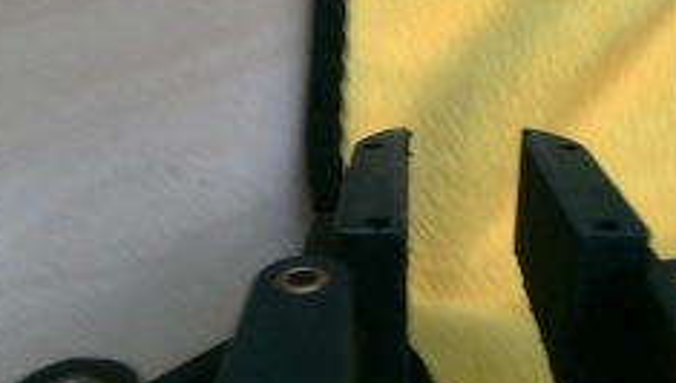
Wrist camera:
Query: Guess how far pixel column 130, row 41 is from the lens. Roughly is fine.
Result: ~171 millimetres.
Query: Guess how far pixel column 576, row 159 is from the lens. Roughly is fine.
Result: ~89 millimetres.
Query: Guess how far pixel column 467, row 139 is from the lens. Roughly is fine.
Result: ~173 millimetres.
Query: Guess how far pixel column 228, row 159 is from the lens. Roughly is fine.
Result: ~161 millimetres.
